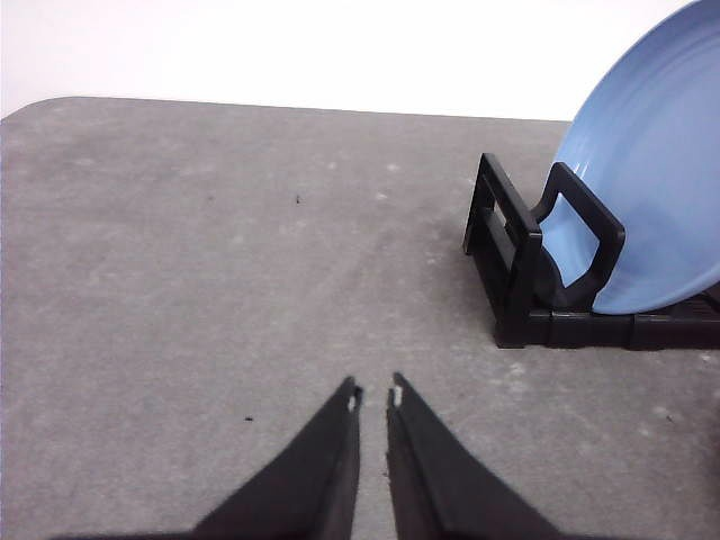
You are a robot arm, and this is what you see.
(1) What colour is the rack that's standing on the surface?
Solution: The rack is black.
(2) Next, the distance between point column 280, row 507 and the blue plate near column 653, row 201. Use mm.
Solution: 328
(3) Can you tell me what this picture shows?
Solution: A light blue plate stands in a black rack on the right side of a mostly bare grey surface, with dark gripper fingers reaching in from the bottom.
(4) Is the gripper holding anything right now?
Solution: No, nothing.
